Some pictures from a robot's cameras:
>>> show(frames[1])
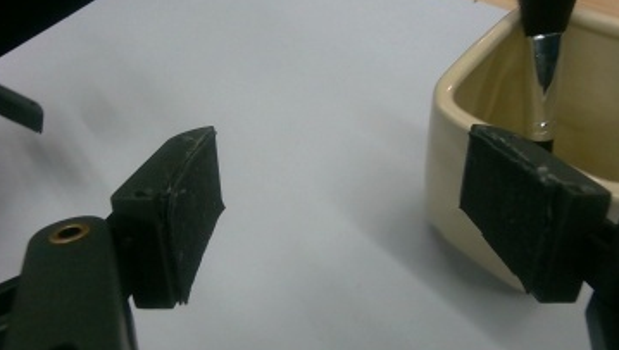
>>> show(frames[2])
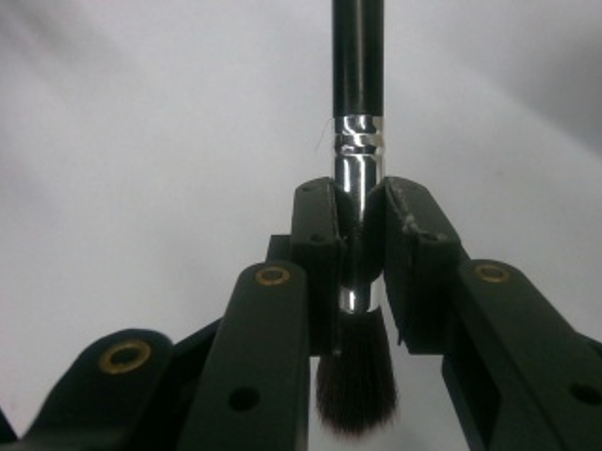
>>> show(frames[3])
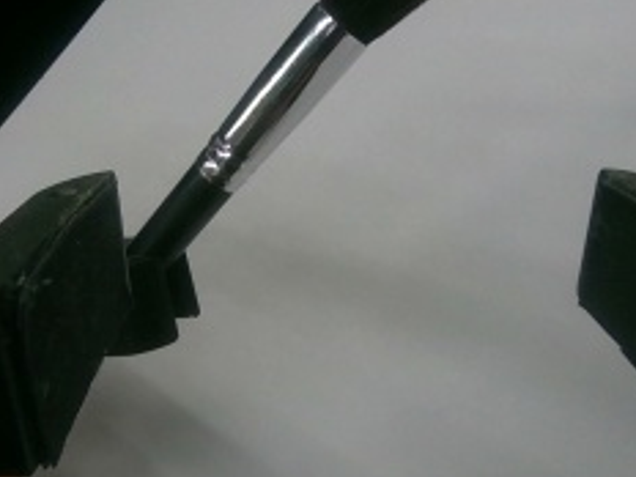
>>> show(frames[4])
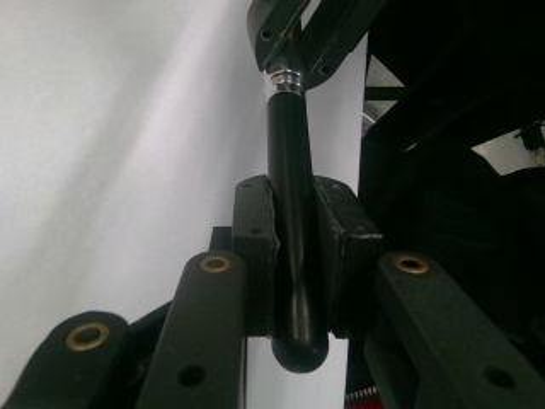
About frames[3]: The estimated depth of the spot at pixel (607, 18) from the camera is 9.8 in.
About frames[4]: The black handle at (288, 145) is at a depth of 4.2 in.
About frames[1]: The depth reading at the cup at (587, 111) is 7.0 in.
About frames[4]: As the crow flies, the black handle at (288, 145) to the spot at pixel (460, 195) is 9.1 in.
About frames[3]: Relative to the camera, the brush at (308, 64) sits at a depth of 5.0 in.
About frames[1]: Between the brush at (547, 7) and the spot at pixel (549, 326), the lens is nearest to the brush at (547, 7).
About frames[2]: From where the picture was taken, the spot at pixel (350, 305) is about 3.6 in away.
